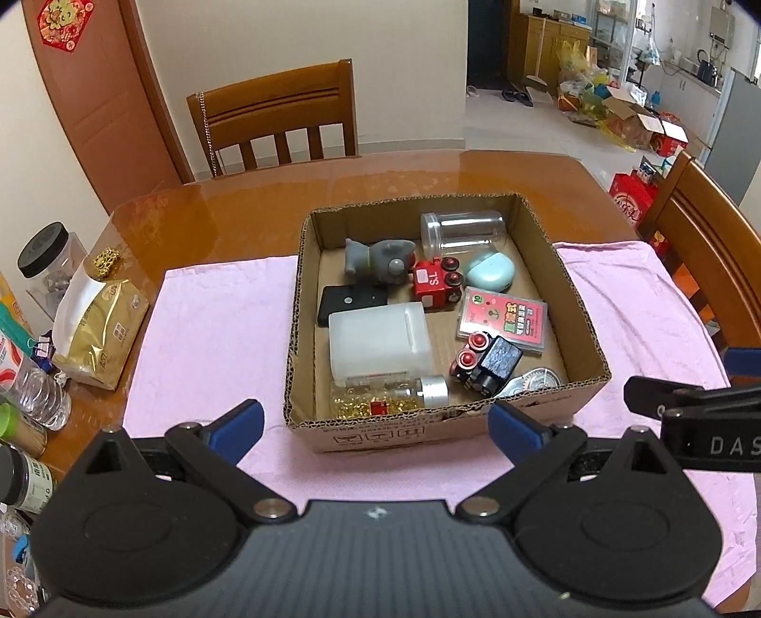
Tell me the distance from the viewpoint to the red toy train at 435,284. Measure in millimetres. 338 millimetres
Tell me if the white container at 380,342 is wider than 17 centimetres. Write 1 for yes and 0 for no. 0
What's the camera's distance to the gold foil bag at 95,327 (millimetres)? 318 millimetres
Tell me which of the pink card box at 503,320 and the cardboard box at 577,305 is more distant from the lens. the pink card box
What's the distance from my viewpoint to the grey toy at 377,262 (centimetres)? 34.5 centimetres
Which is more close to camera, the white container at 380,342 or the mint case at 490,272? the white container
